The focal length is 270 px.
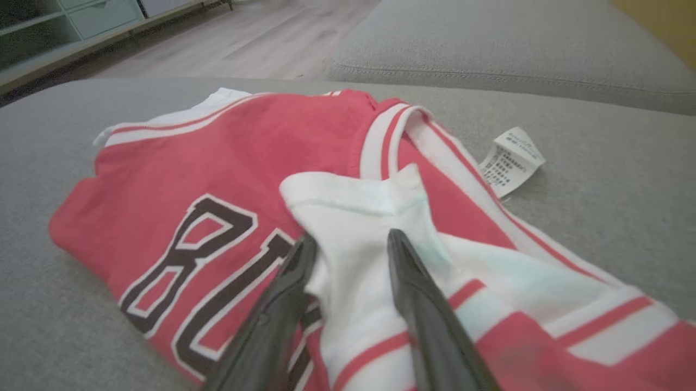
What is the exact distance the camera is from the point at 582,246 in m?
0.115

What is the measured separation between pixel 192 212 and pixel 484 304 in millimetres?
112

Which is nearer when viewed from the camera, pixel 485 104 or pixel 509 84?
pixel 485 104

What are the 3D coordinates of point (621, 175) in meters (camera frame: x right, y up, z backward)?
(0.154, 0.024, -0.144)

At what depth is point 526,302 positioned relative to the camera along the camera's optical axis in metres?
0.088

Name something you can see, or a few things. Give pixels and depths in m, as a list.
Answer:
- folded-over white sleeve (353, 201): 0.111 m

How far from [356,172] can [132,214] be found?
0.337 feet

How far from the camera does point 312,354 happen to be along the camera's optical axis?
0.282 feet

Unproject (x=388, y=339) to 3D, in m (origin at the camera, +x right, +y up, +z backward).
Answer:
(0.012, -0.036, -0.079)

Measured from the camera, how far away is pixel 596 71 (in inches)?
13.02

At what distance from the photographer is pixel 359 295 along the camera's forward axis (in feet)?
0.303

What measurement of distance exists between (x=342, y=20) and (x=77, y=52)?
1.619 metres

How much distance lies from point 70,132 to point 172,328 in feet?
0.865

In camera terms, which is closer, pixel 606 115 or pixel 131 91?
pixel 606 115

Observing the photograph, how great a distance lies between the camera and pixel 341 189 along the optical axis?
4.45 inches

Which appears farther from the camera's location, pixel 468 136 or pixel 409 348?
pixel 468 136

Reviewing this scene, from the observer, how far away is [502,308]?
8.1 cm

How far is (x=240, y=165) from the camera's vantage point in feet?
0.432
